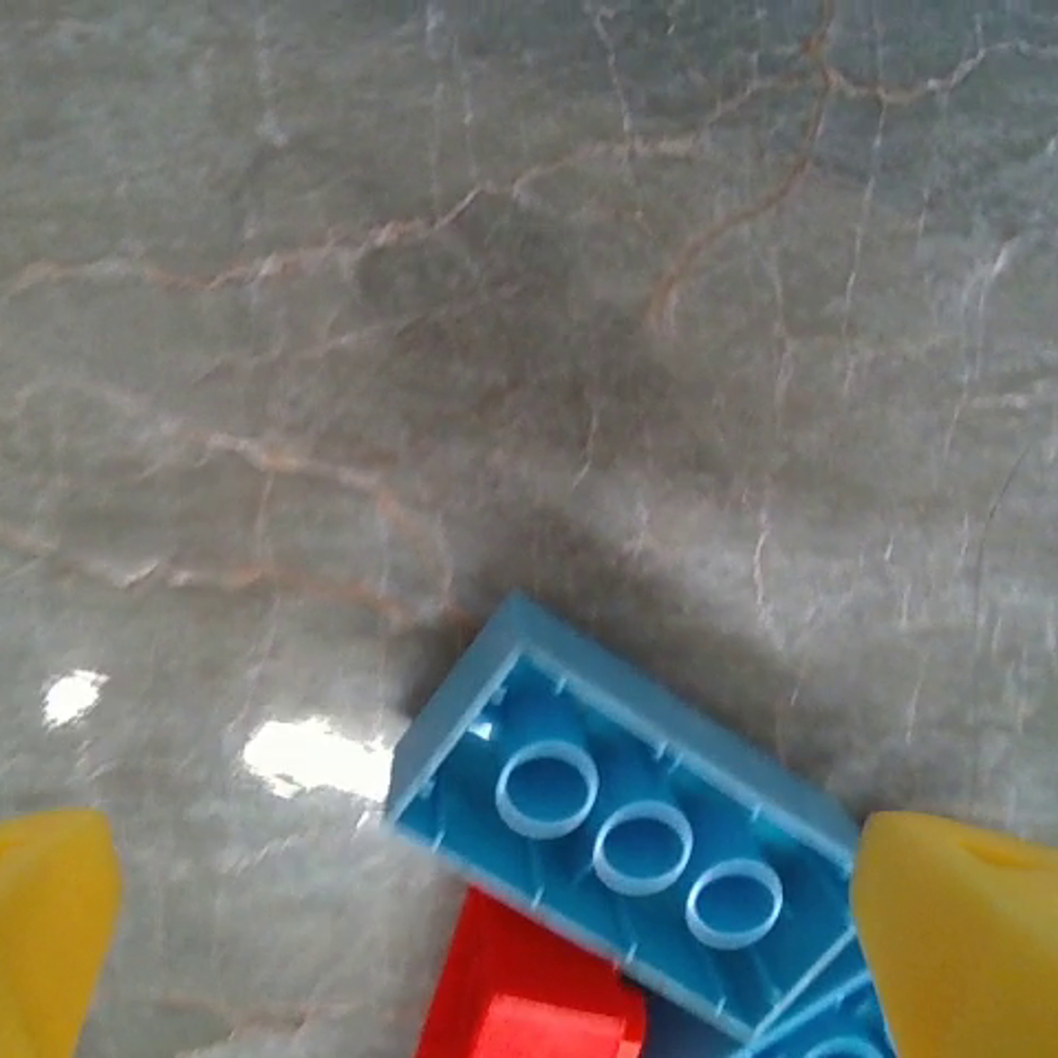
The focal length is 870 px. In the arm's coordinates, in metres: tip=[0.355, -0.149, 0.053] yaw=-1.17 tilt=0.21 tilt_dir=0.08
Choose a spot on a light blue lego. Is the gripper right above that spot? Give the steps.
Light blue lego: pixel (574, 787)
Spot straight below the gripper: (472, 739)
Offset right in the picture ≈ 0.014 m
Offset up in the picture ≈ -0.006 m
Picture right, in the arm's axes = (cos(yaw), sin(yaw)) = (cos(-1.17), sin(-1.17)) = (0.390, -0.921)
Picture up, in the arm's axes = (-sin(yaw), cos(yaw)) = (0.921, 0.390)
Move = offset right × picture right + offset up × picture up = 0.014 × (0.390, -0.921) + (-0.006) × (0.921, 0.390) = (0.000, -0.015) m
Target = tip + move = (0.355, -0.149) + (0.000, -0.015) = (0.355, -0.164) m
Length of the move = √(0.000² + (-0.015)²) = 0.015 m
Lined up (within 0.02 m)? 0.015 < 0.02, so yes
